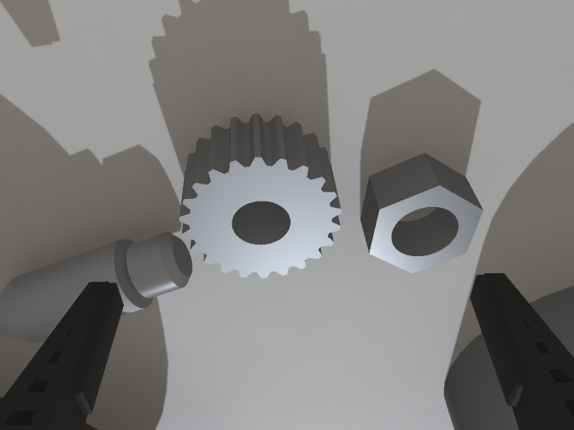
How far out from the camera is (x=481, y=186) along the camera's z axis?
0.471 feet

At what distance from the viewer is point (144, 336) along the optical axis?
17.5 centimetres

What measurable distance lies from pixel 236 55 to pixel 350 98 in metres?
0.03

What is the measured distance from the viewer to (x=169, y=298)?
164 mm

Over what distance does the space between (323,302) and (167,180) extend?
0.07 meters

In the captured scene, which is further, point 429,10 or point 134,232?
point 134,232

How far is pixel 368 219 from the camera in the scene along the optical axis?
139mm

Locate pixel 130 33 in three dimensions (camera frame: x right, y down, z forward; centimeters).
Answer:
(-3.2, -3.7, 11.0)

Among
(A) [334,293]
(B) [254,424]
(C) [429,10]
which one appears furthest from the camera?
(B) [254,424]

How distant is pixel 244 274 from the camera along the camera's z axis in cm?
13.4

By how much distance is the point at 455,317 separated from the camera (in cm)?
18.0

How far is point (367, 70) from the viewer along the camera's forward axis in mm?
119

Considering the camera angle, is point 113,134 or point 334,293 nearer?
point 113,134

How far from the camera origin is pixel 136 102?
12.1 cm

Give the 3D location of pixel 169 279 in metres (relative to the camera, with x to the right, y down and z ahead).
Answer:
(-0.029, 0.016, 0.134)

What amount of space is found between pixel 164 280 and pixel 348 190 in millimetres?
52

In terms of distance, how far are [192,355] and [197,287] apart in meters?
0.04
